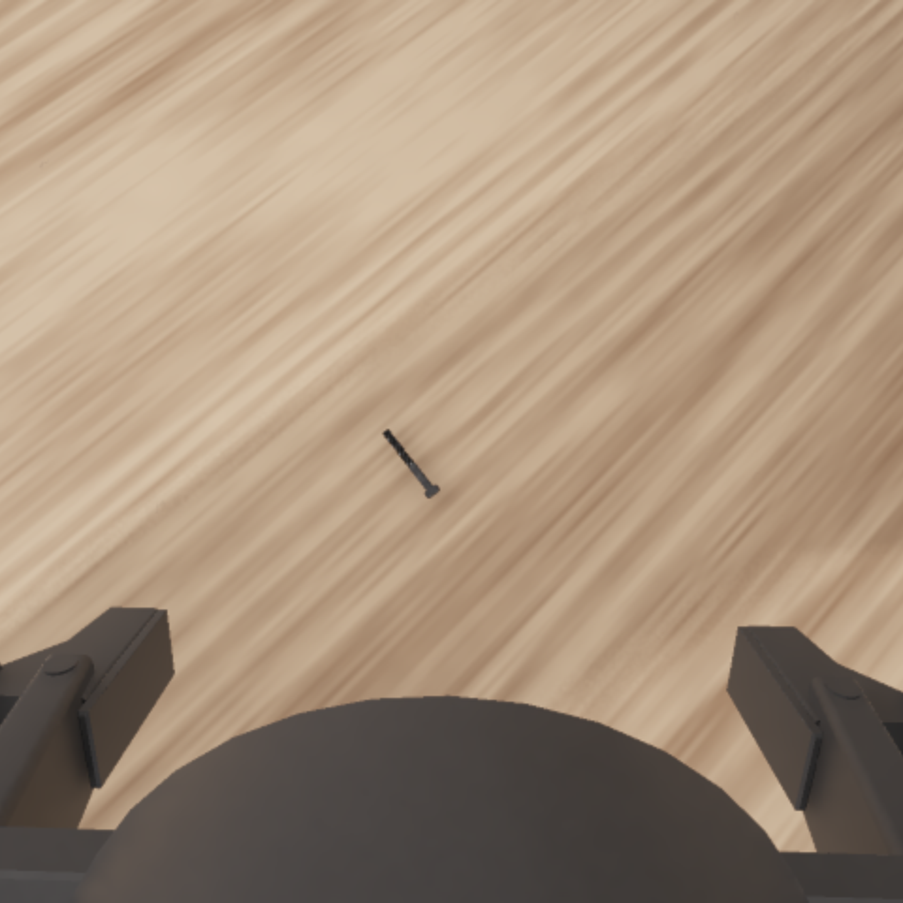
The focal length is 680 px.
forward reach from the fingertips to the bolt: 105mm.
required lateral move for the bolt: Left.
